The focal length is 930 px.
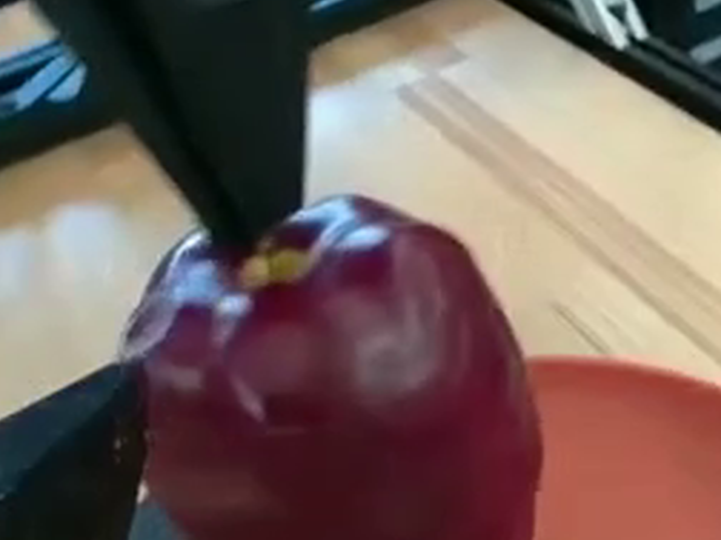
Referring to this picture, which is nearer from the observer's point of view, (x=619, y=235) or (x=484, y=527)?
(x=484, y=527)

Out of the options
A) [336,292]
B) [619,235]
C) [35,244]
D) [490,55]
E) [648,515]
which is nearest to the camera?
[336,292]

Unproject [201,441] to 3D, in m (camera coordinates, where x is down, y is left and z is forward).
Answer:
(0.025, 0.024, 0.139)

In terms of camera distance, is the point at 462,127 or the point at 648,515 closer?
the point at 648,515

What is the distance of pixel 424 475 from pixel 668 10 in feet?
1.76

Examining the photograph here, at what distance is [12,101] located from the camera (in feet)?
1.44

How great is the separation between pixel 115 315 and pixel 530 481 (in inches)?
9.36

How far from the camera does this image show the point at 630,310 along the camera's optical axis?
1.062 feet

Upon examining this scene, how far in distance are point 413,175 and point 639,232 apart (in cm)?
9.8

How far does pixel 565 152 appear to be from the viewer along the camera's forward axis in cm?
39.3

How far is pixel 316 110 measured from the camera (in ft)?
1.45

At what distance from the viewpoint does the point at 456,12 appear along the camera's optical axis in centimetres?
49.3

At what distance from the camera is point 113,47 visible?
0.14m

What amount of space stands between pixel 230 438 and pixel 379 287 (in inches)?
1.21

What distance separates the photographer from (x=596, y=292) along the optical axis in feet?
1.09

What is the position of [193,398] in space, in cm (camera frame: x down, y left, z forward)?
(1.9, 2.5, 13.8)

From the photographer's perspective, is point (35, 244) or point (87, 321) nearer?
point (87, 321)

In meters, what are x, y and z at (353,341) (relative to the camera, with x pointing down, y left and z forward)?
(0.010, 0.001, 0.130)

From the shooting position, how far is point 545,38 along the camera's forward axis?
18.28 inches

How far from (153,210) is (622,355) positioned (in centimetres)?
20.4

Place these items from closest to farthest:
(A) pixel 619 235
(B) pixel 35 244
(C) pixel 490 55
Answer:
(A) pixel 619 235 < (B) pixel 35 244 < (C) pixel 490 55

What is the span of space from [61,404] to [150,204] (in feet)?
1.04

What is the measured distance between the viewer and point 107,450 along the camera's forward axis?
0.09 m
